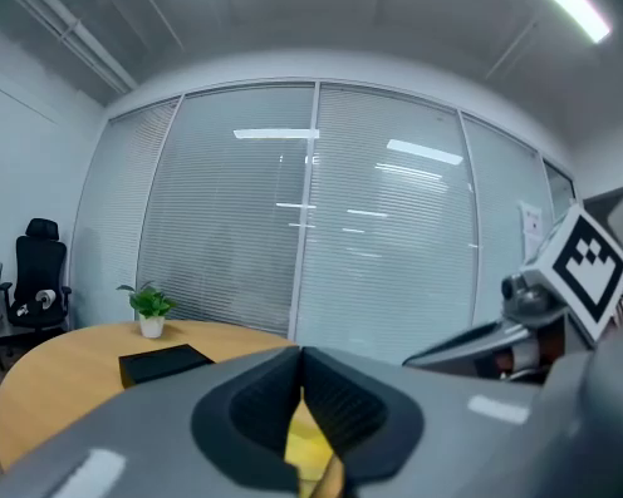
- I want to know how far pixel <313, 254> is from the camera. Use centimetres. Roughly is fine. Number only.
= 101
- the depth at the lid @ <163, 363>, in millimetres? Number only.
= 327
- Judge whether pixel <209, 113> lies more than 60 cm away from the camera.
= Yes
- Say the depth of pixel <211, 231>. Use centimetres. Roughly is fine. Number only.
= 101
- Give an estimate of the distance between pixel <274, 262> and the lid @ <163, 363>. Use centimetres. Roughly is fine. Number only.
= 72
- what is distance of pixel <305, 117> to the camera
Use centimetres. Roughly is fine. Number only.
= 111
